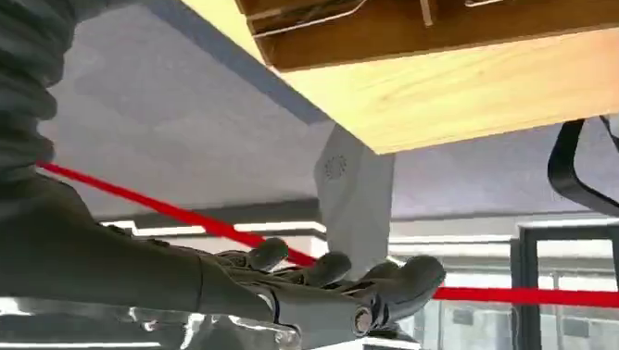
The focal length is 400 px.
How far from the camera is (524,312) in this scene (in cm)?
260.4

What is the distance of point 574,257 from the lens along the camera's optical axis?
2660mm

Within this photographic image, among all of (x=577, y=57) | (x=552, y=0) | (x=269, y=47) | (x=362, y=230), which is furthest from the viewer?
(x=362, y=230)

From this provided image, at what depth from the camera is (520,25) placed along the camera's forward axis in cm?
17.9

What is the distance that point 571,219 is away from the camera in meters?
2.603

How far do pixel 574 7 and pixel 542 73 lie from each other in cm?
24.6

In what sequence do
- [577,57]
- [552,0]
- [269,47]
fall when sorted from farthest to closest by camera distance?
[577,57], [269,47], [552,0]

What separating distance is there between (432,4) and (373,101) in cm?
30.8

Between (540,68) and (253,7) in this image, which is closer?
(253,7)

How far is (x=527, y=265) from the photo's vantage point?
2774mm

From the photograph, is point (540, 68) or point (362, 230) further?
point (362, 230)

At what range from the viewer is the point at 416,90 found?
0.457m

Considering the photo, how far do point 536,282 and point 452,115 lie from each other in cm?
277.9

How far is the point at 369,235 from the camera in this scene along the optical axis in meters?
1.249

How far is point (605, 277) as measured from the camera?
100.04 inches

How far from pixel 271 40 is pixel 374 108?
297 mm

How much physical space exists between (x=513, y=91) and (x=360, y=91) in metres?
0.173

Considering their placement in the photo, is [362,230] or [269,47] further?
[362,230]

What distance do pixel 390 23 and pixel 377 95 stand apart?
277mm

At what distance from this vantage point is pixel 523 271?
2777 mm

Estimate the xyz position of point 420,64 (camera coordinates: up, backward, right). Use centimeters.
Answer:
(11.4, -40.4, 11.4)

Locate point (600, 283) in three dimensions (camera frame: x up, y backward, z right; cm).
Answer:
(-72.9, -254.2, 194.5)

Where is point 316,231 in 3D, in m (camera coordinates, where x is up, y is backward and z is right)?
(-0.432, -3.104, 0.058)
